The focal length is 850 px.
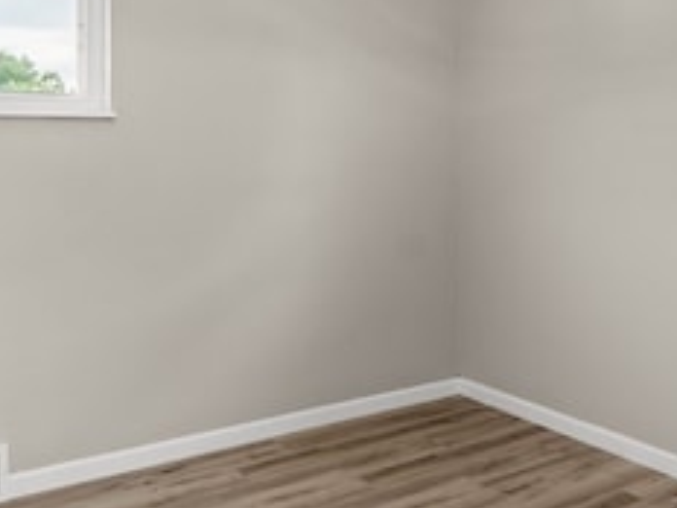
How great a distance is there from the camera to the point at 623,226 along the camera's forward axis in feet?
11.6

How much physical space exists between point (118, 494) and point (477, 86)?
8.13 feet

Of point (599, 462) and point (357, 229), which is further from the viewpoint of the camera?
point (357, 229)

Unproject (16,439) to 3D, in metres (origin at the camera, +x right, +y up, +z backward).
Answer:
(-1.18, -0.68, -3.59)

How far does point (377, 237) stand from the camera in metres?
4.34

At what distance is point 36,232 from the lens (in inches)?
139

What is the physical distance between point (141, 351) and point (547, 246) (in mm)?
1854

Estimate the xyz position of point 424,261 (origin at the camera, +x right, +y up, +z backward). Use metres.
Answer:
(0.48, -0.03, -4.50)

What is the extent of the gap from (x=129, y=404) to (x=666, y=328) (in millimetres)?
2245

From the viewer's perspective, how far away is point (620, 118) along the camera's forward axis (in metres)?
3.50

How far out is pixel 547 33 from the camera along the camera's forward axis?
12.6 ft

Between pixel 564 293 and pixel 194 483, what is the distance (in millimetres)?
1776

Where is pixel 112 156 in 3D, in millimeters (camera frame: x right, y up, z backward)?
(-888, 416, -3638)

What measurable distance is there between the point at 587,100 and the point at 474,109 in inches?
32.1

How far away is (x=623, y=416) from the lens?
3638 millimetres

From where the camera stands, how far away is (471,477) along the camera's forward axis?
140 inches

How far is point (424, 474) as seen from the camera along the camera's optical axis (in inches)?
142

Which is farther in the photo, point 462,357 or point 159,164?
point 462,357

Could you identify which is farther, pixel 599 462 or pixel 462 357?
pixel 462 357

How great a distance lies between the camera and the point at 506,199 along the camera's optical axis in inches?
166

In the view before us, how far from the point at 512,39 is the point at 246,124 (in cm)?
136
